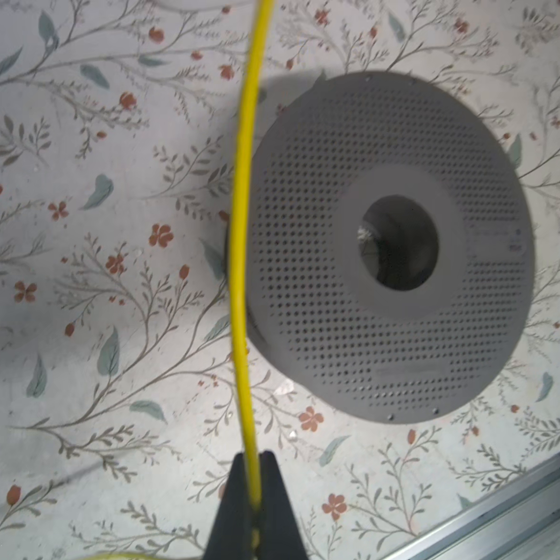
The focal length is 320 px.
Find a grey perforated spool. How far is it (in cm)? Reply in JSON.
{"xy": [396, 351], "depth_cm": 18.9}
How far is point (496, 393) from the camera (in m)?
0.279
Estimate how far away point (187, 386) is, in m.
0.227
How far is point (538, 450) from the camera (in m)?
0.284
